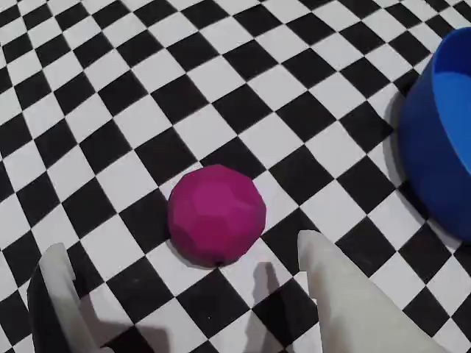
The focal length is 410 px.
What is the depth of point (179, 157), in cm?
16.5
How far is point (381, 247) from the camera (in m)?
0.156
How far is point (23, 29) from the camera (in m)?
0.192
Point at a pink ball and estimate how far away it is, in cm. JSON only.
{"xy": [216, 206], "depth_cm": 12.6}
